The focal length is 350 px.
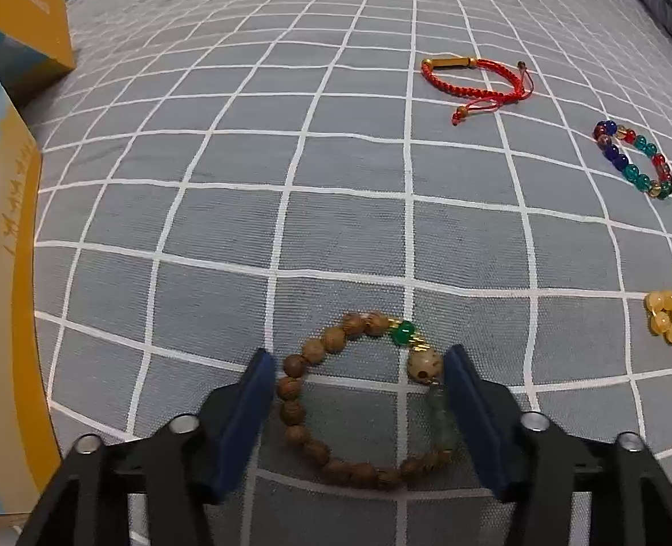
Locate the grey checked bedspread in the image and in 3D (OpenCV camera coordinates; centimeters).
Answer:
(247, 183), at (-3.8, -3.8, 14.4)

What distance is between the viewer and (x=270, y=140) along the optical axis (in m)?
0.158

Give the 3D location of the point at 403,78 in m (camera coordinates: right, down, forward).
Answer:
(0.039, -0.117, 0.184)

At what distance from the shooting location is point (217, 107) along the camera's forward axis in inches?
6.87

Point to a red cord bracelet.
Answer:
[476,75]

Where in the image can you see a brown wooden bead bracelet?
(304, 435)

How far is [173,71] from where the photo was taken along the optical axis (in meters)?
0.204

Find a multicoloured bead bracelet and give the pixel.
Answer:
[635, 160]

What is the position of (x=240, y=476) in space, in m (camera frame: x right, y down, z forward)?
(-0.023, 0.048, 0.072)

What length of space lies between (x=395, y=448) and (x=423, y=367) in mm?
28

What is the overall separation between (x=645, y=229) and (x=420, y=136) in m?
0.130

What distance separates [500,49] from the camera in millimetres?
217

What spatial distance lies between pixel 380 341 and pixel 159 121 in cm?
17.1

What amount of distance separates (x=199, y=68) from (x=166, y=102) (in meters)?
0.042

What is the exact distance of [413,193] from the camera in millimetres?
138

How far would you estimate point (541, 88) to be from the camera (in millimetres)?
188

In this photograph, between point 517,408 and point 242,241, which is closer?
point 517,408

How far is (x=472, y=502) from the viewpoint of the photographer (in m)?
0.087

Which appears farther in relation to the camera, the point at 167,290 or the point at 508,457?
the point at 167,290

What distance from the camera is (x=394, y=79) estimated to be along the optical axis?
0.604 ft

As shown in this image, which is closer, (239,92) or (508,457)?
(508,457)
